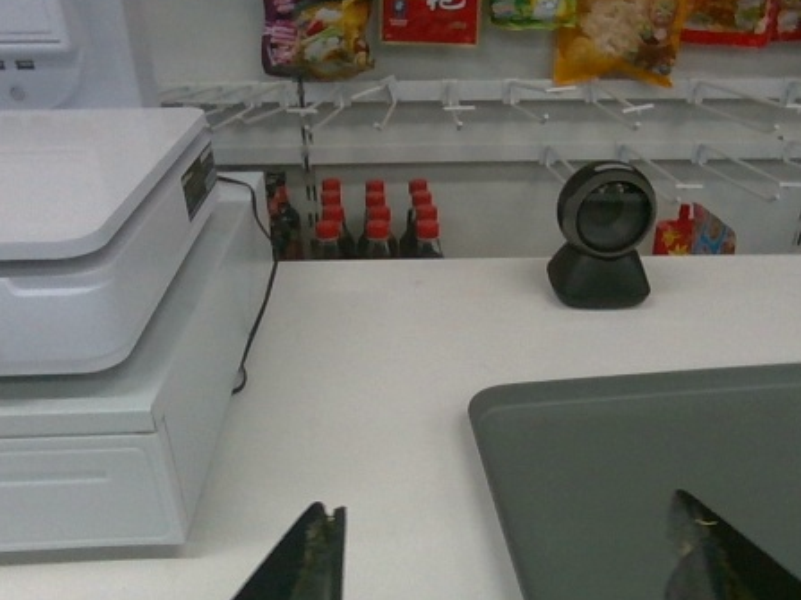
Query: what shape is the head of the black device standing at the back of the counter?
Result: round
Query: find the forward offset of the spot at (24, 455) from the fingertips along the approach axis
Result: 21.8 cm
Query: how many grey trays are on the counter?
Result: just one
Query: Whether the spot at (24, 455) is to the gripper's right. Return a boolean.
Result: False
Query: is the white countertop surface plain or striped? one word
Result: plain
